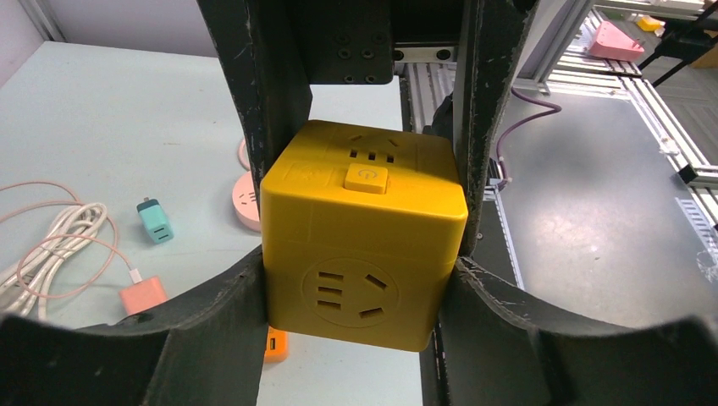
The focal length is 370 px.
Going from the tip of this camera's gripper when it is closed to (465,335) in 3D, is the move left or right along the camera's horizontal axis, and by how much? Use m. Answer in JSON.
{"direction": "right", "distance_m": 0.030}

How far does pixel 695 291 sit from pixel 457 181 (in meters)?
0.649

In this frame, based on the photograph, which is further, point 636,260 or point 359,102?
point 359,102

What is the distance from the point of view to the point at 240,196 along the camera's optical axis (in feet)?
1.695

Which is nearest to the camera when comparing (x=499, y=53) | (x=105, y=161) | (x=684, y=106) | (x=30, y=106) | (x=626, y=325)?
(x=499, y=53)

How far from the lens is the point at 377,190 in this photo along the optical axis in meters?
0.103

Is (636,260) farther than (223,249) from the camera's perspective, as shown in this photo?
Yes

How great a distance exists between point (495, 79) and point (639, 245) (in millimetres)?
634

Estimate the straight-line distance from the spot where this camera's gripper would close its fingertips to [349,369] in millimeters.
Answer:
329

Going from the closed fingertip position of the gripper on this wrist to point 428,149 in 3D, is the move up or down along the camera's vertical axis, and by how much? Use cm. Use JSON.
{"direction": "up", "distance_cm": 3.8}

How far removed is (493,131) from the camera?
10.9cm

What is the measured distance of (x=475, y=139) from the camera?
110mm

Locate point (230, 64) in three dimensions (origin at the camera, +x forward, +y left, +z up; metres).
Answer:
(0.114, 0.041, 0.044)

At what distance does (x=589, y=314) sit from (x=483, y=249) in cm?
16.5

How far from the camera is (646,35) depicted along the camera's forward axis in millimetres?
1781

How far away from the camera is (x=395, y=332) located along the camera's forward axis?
0.393ft

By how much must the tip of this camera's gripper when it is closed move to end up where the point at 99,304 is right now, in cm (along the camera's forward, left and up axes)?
(28.8, 31.6, -10.4)

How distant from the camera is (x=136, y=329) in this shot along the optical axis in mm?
63

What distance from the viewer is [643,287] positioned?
0.533 meters

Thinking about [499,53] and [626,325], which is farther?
[626,325]

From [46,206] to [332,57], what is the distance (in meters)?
0.557

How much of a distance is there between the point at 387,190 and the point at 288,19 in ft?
0.272

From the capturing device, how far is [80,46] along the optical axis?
0.709 meters

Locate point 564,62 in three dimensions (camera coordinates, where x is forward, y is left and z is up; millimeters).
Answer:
(869, -488, 340)

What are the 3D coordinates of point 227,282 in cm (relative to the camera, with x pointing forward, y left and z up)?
(9.9, 3.7, -2.1)

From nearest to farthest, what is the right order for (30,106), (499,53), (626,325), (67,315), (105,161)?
(499,53) → (67,315) → (626,325) → (105,161) → (30,106)

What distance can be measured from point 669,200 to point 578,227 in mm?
212
